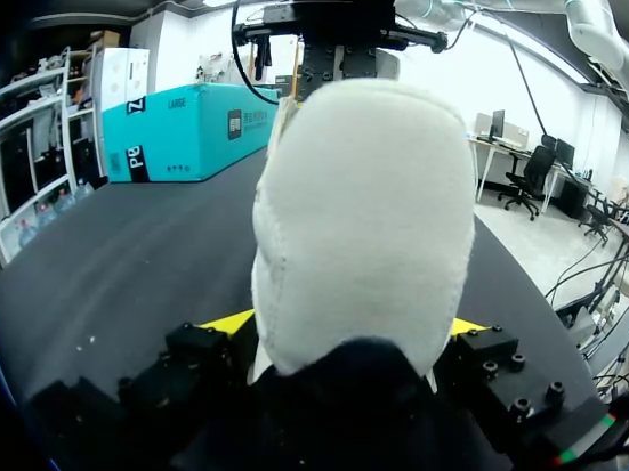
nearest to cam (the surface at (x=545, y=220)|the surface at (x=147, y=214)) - The surface at (x=147, y=214)
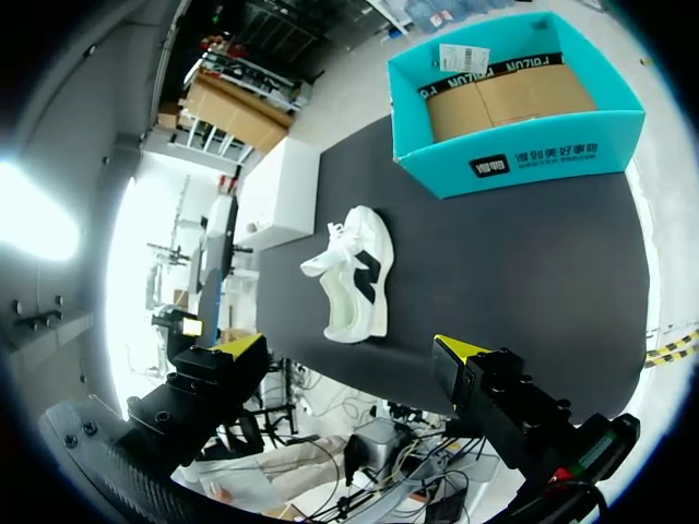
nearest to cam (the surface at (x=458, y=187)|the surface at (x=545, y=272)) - The surface at (x=545, y=272)
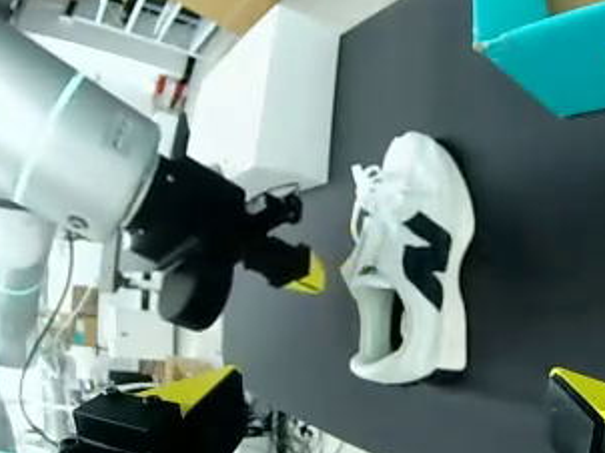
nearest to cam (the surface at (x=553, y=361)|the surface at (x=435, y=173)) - The surface at (x=553, y=361)
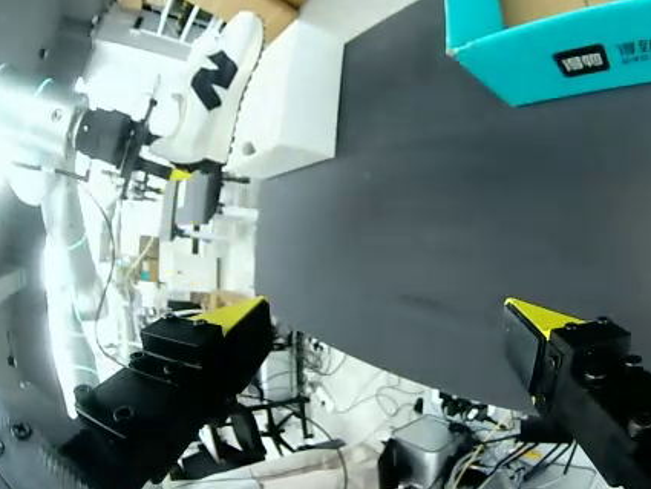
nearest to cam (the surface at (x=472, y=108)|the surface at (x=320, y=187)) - The surface at (x=472, y=108)
